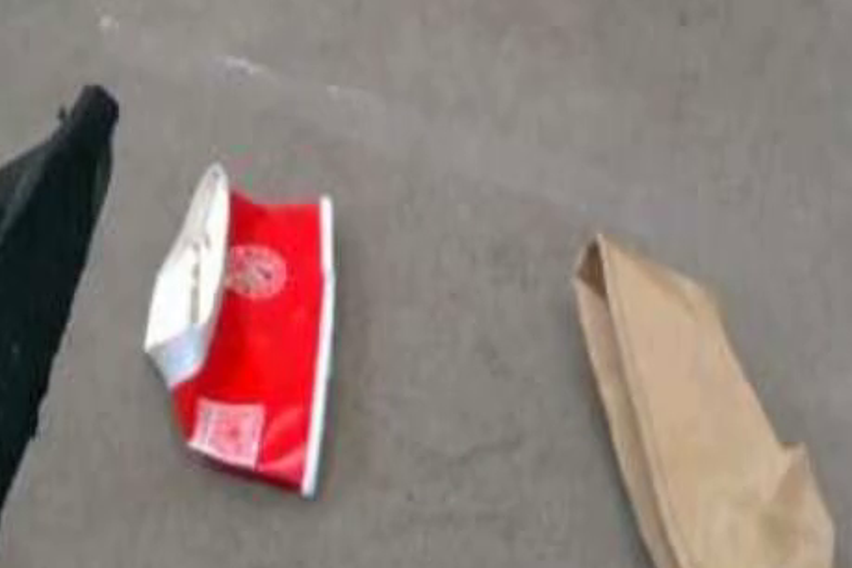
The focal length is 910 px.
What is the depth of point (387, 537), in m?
0.460
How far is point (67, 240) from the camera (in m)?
0.112
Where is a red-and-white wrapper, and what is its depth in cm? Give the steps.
Position in the image: (242, 292)
Opposite edges: (223, 467), (260, 204)
Span in pixels = sqrt((260 - 223)^2 + (467 - 204)^2) = 266 px
True span: about 14.7 cm
Depth = focal length * true span / span in pixels = 910 * 14.7 / 266 = 50.3 cm
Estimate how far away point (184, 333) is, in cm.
46.6
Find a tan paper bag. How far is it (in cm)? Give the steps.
Position in the image: (730, 515)
Opposite edges: (630, 496), (778, 442)
Span in pixels = sqrt((778 - 630)^2 + (496 - 442)^2) = 158 px
True span: about 7.7 cm
Depth = focal length * true span / span in pixels = 910 * 7.7 / 158 = 44.3 cm
